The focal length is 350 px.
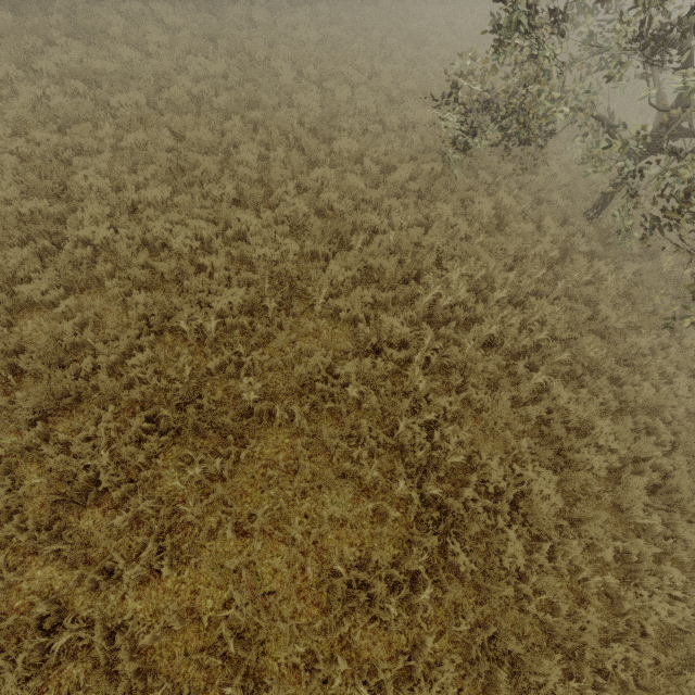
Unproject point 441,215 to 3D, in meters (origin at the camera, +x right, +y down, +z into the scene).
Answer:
(2.47, -3.47, 9.15)

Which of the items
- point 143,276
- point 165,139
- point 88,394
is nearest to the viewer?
point 88,394

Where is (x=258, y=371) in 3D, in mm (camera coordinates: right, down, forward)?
(-1489, 411, 5848)

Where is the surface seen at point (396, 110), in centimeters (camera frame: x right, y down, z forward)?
(172, -827, 1212)

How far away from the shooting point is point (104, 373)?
4.91 meters

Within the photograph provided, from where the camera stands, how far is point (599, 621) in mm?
4586

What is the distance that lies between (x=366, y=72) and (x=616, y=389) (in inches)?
555

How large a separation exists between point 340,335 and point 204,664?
508 cm

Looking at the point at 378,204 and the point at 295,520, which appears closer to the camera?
the point at 295,520

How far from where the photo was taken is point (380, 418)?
6078 millimetres

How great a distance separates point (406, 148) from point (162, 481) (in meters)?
11.2

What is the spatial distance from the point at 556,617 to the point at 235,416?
5.35m

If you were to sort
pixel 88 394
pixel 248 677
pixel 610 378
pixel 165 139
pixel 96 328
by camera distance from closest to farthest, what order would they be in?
pixel 248 677 < pixel 88 394 < pixel 96 328 < pixel 610 378 < pixel 165 139

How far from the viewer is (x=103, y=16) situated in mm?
12125

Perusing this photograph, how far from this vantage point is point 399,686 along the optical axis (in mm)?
4102

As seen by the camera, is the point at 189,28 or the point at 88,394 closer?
the point at 88,394

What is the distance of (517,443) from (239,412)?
4833 mm

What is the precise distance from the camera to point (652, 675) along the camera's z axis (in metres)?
4.36

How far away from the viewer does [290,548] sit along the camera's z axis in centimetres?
458

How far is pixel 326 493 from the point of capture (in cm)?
525

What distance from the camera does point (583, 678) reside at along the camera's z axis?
449 cm

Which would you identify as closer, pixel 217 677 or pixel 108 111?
pixel 217 677

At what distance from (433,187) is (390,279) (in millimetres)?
3697
